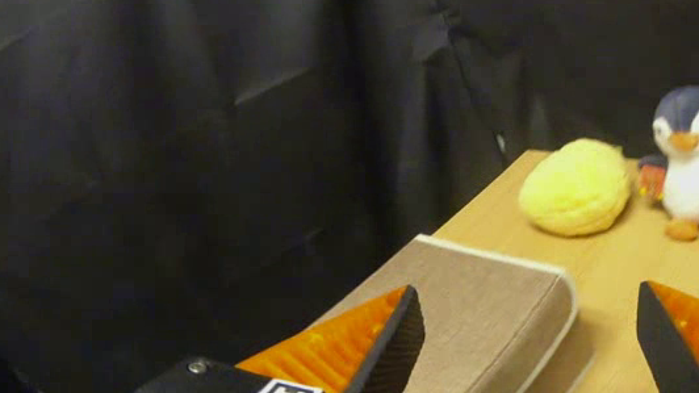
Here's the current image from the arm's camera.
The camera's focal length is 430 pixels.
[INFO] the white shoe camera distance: can't see any white shoe
